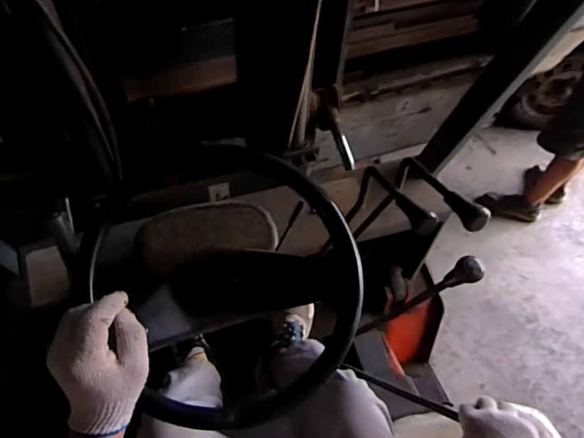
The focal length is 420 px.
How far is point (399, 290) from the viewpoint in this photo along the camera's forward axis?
1.201m

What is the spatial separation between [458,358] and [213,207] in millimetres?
1540

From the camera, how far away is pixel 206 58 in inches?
64.48

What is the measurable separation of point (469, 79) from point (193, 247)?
5.698ft

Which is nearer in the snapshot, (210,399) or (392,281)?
(210,399)

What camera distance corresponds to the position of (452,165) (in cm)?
256.3

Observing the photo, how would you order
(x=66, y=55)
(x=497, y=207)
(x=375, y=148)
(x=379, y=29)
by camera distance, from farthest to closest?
(x=497, y=207) > (x=375, y=148) > (x=379, y=29) > (x=66, y=55)

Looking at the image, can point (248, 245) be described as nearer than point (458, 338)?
Yes

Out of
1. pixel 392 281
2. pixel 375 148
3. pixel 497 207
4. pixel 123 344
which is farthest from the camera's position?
pixel 497 207

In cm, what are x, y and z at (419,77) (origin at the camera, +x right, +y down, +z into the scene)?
(54.1, -61.4, 199.9)

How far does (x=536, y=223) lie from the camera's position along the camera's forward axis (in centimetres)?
235.9

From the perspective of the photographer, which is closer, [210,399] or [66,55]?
[210,399]

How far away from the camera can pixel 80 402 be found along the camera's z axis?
14.52 inches

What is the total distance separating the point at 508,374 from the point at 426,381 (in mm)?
675

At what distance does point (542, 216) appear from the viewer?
2.377 meters

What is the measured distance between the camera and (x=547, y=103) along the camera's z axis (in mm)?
2584

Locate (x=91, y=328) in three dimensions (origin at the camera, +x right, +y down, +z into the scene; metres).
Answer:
(-0.192, 0.104, 0.366)

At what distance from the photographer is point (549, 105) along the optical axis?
258.0cm

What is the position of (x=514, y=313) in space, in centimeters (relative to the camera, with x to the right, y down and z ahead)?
(97.8, 43.6, 198.4)

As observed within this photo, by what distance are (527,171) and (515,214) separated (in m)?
0.371

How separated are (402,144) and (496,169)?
75.1cm

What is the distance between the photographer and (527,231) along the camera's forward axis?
2.320 metres

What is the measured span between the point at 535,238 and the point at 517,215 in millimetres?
144
